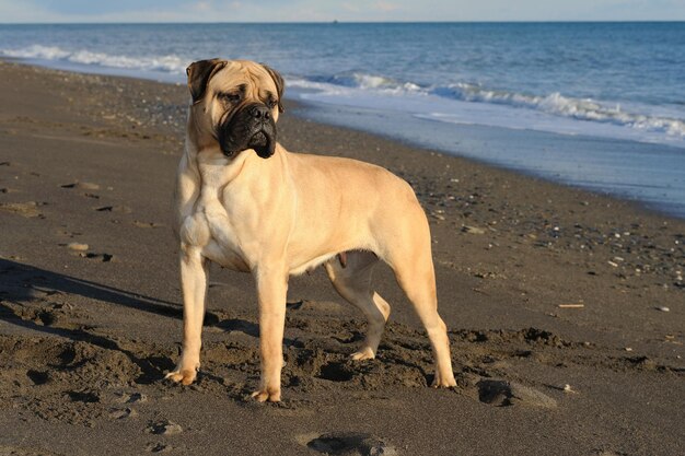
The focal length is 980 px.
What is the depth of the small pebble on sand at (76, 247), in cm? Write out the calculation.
Edge pixels: (66, 245), (88, 248)
Actual size ≈ 17.7 cm
Apparent size = √((88 - 66)² + (248 - 245)²) = 22 px
Distance = focal length · actual size / apparent size = 980 · 17.7 / 22 = 788.5 cm
